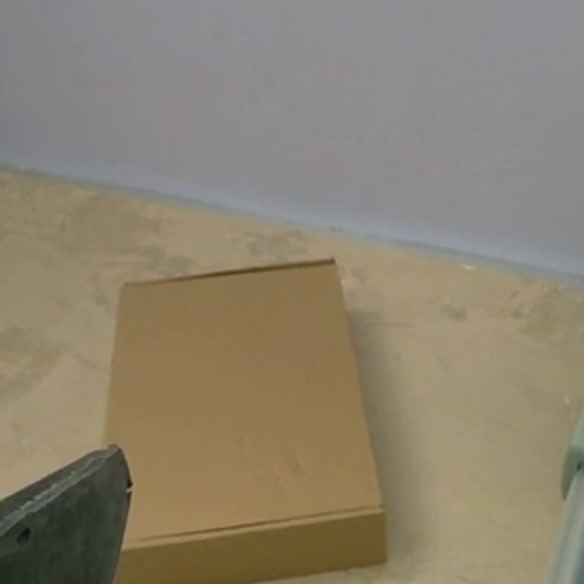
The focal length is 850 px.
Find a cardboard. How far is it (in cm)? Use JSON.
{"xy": [233, 406], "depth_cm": 60.1}
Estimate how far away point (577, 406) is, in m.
0.676
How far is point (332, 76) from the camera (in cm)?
78.8
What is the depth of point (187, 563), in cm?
53.4
